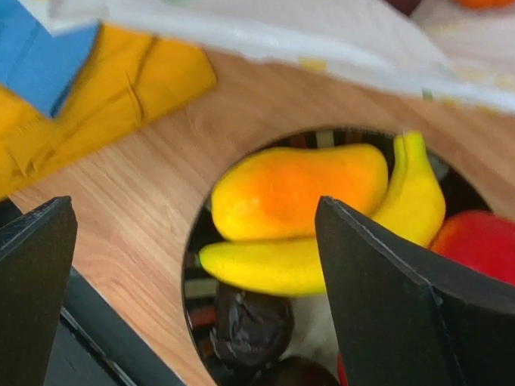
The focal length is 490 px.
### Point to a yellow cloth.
59,110

